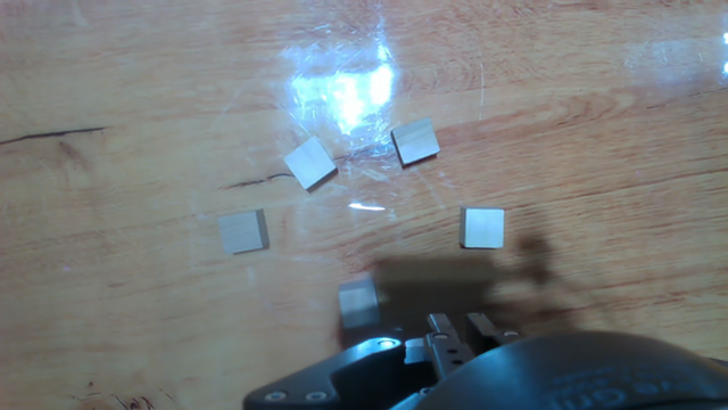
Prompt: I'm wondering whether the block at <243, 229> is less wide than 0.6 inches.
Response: no

